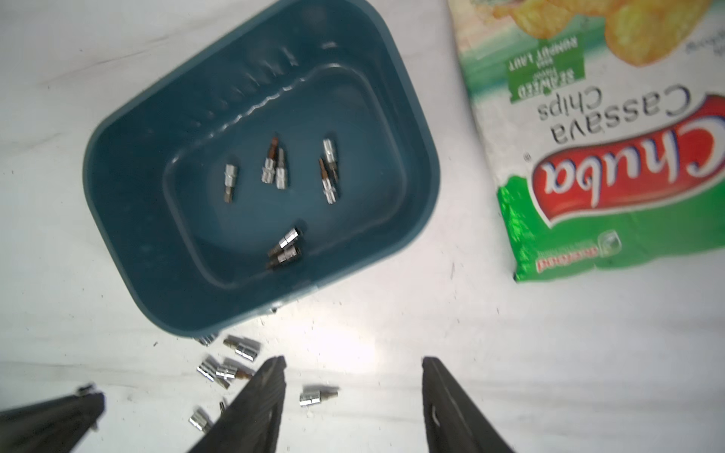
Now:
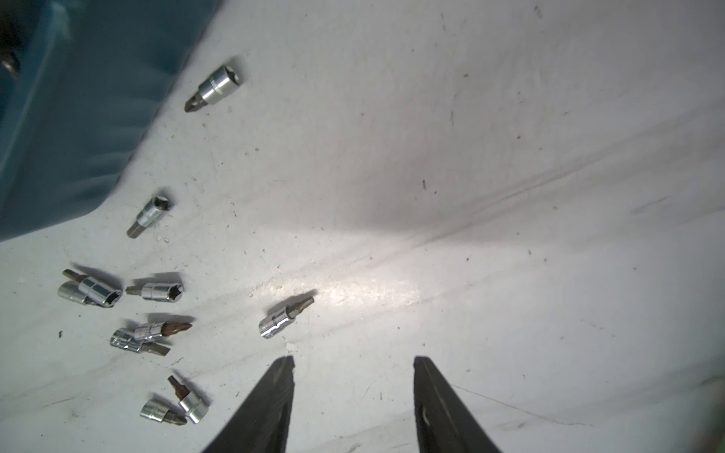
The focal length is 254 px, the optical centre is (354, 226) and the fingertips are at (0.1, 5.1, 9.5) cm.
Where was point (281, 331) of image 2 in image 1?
[311, 406]
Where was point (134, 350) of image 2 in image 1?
[209, 378]
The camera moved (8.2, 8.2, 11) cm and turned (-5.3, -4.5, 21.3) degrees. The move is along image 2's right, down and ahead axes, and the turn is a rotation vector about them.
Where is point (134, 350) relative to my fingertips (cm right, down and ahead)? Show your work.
In image 1: (209, 378)
Lens distortion: small
With the camera's turn undone = (209, 378) rotated by (5.3, 4.5, -21.3) degrees = (295, 378)
Disparity in x = 295 - 134 = 161 px
Pixels from centre = 295 - 354 = -59 px
Depth = (focal length * move right - pixels from centre * move ahead) / disparity = (254 * 8.2 - (-59) * 11) / 161 = (2082.8 - (-649)) / 161 = 2731.8 / 161 = 17.0 cm
Right of the camera ~ -14.8 cm
Down from the camera ~ 7.8 cm
Offset = (right, down, depth) - fingertips = (-14.8, 7.8, 17.0) - (0.1, 5.1, 9.5) = (-14.9, 2.7, 7.5) cm
Is that point where the fingertips would close? no
